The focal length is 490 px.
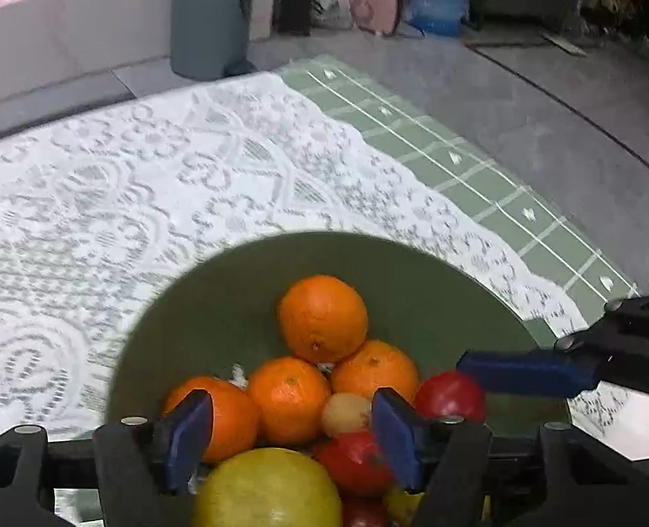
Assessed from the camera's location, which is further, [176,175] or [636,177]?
[636,177]

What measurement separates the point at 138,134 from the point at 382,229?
0.799 ft

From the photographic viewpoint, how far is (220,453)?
0.20m

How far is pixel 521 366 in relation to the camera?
0.555 ft

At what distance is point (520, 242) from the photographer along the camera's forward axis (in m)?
0.41

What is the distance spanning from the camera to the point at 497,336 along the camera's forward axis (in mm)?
237

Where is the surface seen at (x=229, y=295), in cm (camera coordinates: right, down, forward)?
(-4.6, 1.6, 23.4)

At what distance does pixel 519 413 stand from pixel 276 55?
5.461ft

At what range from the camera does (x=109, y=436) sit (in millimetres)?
91

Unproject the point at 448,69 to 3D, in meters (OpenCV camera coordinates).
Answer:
(0.511, -0.786, 1.839)

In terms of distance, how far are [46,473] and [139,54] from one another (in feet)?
5.29

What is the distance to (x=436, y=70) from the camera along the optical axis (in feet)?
5.93

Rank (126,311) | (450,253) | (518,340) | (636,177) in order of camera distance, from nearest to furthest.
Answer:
(518,340) < (126,311) < (450,253) < (636,177)

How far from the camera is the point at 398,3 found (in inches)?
75.04

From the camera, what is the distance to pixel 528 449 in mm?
91

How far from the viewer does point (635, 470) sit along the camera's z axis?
0.07 m

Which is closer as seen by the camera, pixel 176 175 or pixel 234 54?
pixel 176 175

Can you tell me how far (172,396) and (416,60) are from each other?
75.09 inches

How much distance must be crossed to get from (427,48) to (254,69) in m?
0.91

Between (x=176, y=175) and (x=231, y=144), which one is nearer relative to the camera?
(x=176, y=175)

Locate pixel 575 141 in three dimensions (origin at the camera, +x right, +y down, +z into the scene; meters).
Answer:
(0.942, -0.459, 1.624)

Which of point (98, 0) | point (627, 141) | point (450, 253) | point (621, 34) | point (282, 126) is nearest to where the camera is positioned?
point (450, 253)

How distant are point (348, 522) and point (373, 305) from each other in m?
0.12
